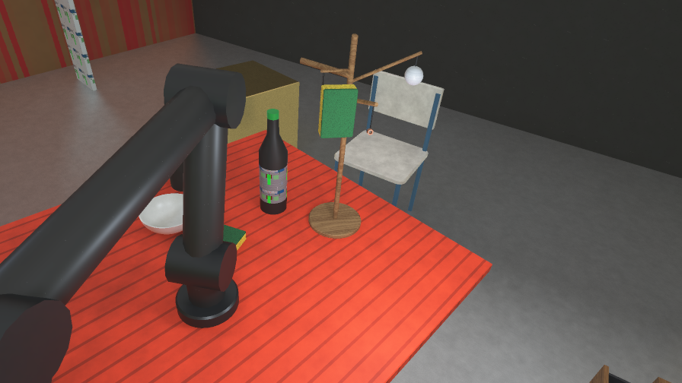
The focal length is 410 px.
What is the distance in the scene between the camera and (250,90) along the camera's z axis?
2.69 meters

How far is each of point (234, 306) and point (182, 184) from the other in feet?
1.57

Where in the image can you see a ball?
(413, 75)

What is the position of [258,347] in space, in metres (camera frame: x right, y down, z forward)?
(-0.166, 0.315, 0.833)

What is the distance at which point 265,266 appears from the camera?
101.1 centimetres

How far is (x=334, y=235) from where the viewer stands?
1.11m

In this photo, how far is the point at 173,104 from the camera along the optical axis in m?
0.64

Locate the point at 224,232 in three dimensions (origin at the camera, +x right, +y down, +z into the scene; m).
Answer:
(-0.295, 0.106, 1.052)

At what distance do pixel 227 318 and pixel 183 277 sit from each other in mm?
145

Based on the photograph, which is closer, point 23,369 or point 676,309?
point 23,369

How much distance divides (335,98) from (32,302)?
618 millimetres

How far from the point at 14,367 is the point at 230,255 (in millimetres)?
465

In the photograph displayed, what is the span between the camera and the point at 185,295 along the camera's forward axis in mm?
876

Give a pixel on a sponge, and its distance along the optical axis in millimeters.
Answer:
(337,110), 871 millimeters

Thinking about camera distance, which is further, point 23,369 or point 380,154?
point 380,154

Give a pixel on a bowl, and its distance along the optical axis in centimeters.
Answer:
(164,214), 111.8 centimeters

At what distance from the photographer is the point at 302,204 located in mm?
1220

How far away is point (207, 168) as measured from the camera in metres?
0.73

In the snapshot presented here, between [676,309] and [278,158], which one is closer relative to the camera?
[278,158]

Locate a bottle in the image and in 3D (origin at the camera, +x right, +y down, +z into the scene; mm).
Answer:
(273,168), at (-176, -61, 1079)

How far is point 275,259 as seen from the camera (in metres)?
1.03
